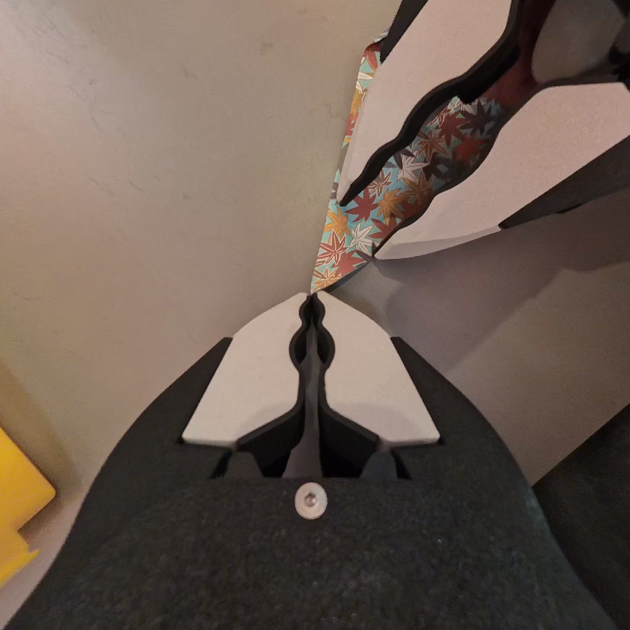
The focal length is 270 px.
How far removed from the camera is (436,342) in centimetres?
14.5

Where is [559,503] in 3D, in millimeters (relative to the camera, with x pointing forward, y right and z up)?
(141, 129, -99)

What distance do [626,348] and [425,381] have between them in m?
0.150

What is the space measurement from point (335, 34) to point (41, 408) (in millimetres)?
264

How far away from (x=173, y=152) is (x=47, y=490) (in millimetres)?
194

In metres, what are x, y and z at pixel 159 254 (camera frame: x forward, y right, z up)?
(0.149, -0.086, 0.034)

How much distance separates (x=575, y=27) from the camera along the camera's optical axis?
146mm

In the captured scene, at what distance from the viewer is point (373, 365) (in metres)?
0.083

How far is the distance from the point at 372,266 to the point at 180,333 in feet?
0.370

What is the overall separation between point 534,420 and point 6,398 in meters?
0.289

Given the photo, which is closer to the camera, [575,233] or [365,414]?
[365,414]

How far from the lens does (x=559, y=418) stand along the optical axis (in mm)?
143

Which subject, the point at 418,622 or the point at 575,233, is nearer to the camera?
the point at 418,622

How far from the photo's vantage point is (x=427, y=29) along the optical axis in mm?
89

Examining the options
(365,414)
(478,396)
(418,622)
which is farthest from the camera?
(478,396)

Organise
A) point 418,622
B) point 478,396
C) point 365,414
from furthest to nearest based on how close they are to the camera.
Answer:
point 478,396 → point 365,414 → point 418,622

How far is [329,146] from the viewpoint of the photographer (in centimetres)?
14.8

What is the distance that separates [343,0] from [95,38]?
141mm

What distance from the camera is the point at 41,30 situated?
0.151 m

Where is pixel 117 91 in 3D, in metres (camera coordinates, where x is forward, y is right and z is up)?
(0.150, -0.111, 0.126)

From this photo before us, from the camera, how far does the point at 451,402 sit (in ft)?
0.236

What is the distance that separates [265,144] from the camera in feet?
0.488
